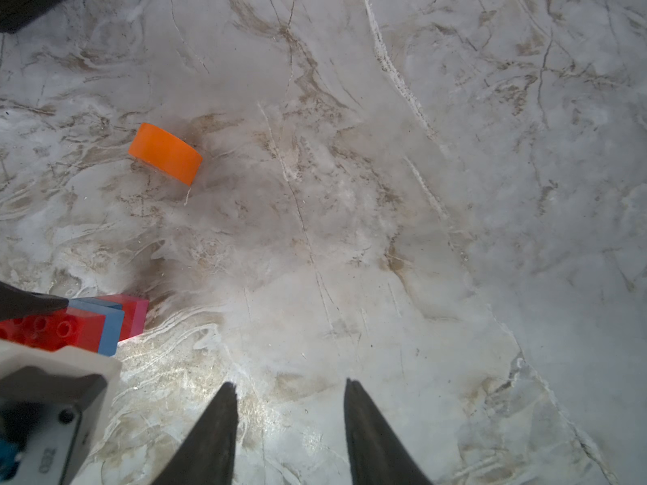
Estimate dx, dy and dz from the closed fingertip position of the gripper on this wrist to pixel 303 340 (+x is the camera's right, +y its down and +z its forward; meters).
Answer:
(-0.009, 0.036, 0.162)

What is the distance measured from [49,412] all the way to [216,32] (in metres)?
0.338

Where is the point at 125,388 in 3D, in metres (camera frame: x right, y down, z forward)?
(-0.192, 0.132, 0.244)

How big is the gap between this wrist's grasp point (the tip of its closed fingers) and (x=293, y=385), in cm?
17.5

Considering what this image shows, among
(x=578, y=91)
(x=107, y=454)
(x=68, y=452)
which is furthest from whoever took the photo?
(x=578, y=91)

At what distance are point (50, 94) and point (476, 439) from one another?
1.763ft

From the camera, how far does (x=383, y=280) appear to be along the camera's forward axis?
0.876 ft

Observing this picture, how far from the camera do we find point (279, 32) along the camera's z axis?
11.34 inches

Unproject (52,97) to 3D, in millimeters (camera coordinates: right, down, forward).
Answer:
(-301, -151, 268)

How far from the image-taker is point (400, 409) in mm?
256

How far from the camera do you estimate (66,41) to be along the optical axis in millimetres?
275

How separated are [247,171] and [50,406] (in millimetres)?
225

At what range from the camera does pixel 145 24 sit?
0.282 m

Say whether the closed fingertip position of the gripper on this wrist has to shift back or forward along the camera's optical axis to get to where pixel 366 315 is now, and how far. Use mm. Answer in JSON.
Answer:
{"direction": "forward", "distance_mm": 168}

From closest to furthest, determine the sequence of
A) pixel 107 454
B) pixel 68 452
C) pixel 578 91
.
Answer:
1. pixel 68 452
2. pixel 107 454
3. pixel 578 91

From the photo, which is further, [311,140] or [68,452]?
[311,140]

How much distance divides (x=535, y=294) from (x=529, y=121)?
0.155 meters

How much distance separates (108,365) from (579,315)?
0.359m

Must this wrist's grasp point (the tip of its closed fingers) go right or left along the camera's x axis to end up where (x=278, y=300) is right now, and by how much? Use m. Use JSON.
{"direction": "left", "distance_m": 0.034}

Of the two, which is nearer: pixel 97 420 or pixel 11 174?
pixel 97 420

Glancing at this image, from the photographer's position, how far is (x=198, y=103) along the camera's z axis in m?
0.276

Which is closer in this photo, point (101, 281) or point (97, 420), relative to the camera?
point (97, 420)

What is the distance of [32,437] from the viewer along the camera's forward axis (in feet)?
0.256

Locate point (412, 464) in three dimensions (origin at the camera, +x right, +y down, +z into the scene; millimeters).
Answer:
(19, 46, 63)

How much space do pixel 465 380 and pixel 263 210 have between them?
0.236m

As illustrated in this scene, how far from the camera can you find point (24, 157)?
26.0cm

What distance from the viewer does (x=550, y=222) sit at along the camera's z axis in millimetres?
280
